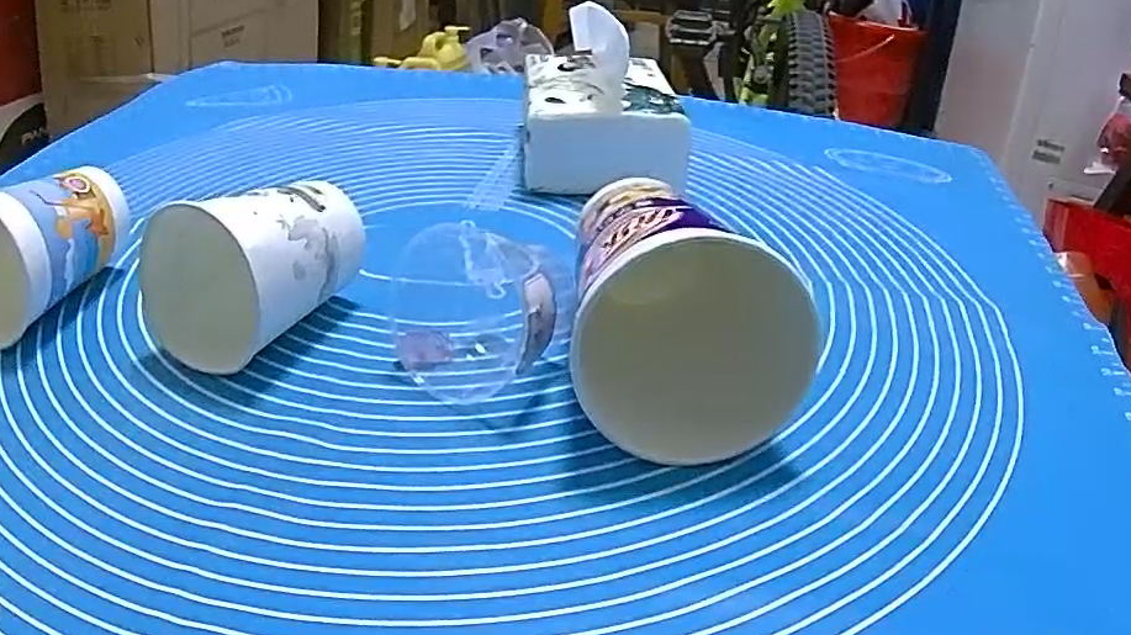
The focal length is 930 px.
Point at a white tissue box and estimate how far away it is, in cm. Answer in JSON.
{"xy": [602, 125], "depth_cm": 47.7}
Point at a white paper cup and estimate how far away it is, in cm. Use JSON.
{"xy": [244, 271], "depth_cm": 30.2}
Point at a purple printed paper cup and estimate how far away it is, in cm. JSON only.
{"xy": [682, 321], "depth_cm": 28.9}
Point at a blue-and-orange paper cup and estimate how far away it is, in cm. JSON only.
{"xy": [25, 254], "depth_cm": 31.1}
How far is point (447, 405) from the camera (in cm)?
33.1
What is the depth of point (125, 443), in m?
0.293
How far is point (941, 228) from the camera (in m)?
0.533
